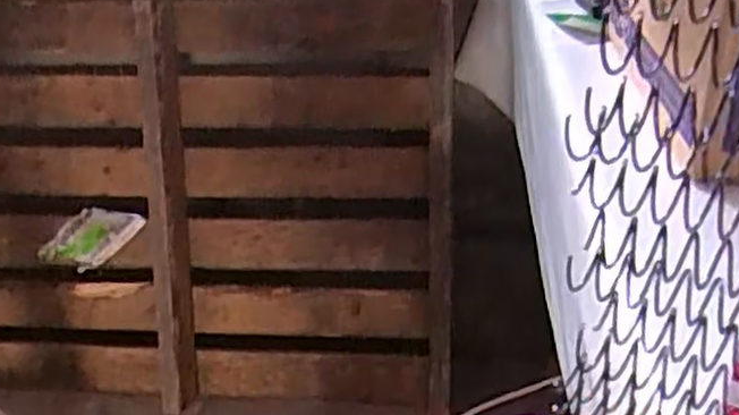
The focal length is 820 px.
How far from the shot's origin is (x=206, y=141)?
142.0 cm

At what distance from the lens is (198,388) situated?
147.8 cm

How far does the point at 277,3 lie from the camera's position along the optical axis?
4.321 ft

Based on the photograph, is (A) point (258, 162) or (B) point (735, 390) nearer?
(B) point (735, 390)

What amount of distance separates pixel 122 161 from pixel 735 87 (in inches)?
54.43

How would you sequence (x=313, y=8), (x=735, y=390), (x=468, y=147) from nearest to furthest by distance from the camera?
(x=735, y=390) < (x=313, y=8) < (x=468, y=147)

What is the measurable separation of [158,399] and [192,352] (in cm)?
11.0

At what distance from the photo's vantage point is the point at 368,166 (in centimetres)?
138.4

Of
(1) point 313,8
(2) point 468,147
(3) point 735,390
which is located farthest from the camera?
(2) point 468,147

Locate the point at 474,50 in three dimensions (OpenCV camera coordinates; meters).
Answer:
(0.164, -0.246, 1.275)

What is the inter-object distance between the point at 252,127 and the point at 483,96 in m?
0.397

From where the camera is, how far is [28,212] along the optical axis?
146.3cm

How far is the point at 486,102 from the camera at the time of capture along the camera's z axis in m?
1.321

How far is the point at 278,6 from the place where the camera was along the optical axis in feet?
4.331

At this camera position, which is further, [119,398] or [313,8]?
[119,398]

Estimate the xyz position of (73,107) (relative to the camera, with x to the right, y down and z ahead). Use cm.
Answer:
(-50.8, -17.2, 141.0)

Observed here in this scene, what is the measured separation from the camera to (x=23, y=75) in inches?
54.88

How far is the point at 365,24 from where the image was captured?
1.294m

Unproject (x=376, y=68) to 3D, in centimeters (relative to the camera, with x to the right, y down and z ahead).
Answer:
(1.2, -22.7, 133.1)

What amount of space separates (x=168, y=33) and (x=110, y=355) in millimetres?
591

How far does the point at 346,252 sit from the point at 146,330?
1.285 feet

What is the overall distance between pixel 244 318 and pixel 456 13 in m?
0.658
